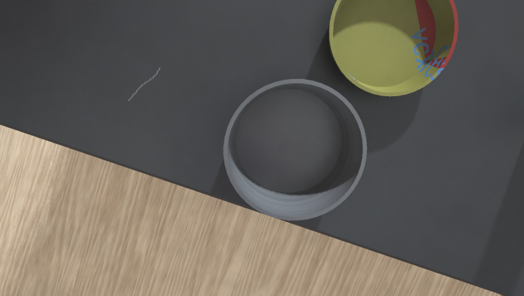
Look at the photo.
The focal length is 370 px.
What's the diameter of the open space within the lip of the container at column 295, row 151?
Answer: approximately 5.8 cm
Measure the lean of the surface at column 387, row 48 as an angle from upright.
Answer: approximately 90°
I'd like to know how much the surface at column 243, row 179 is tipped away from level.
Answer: approximately 84°
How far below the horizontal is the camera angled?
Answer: approximately 81°
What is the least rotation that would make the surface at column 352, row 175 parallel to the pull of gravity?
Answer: approximately 2°
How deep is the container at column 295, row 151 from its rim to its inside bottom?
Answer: approximately 2.9 cm
